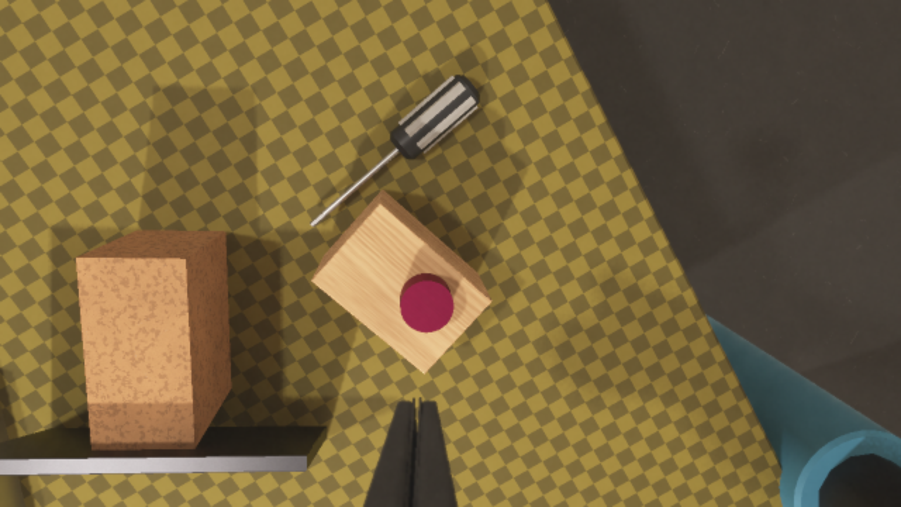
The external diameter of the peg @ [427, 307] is 2.7 centimeters.
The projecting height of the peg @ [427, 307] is 1.7 centimeters.
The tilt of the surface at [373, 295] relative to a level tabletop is 0 degrees.
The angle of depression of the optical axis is 78 degrees.
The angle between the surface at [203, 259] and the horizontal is 90 degrees.
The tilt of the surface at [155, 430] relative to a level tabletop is 0 degrees.
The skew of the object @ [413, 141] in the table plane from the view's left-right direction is 40 degrees.
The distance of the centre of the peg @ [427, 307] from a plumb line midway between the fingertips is 1.9 centimeters.
